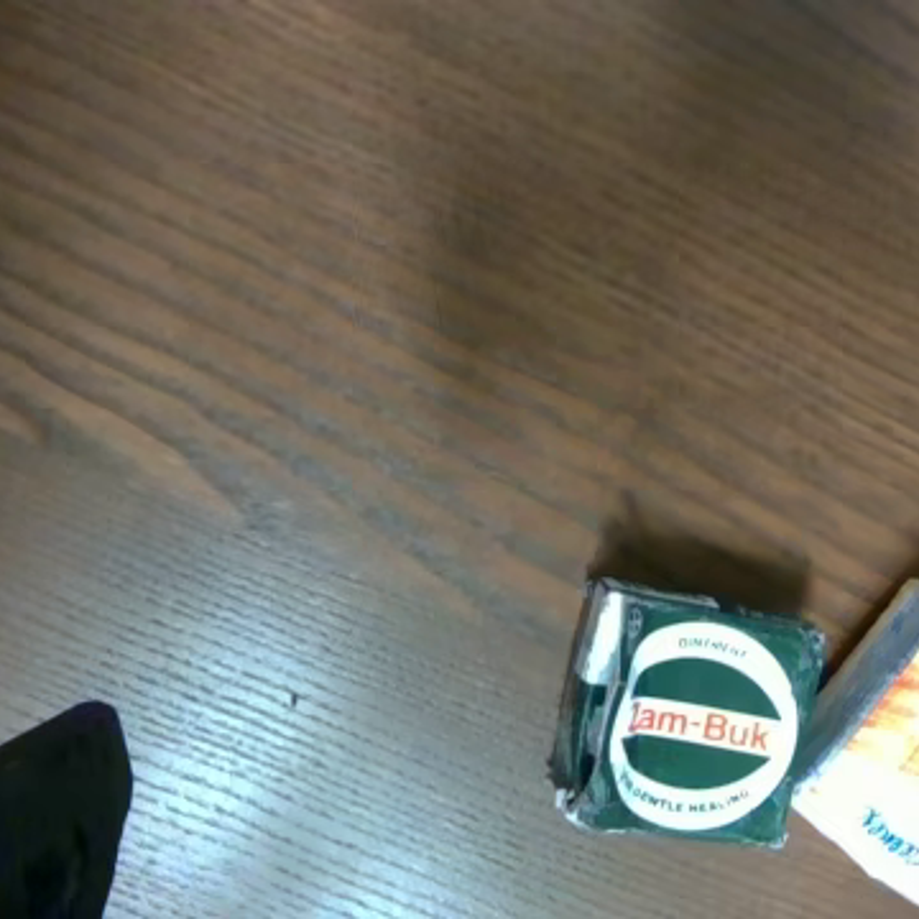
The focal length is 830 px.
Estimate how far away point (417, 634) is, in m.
0.24
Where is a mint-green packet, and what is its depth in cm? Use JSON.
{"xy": [695, 675], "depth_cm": 21.7}
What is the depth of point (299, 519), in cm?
23.4
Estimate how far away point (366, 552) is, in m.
0.24
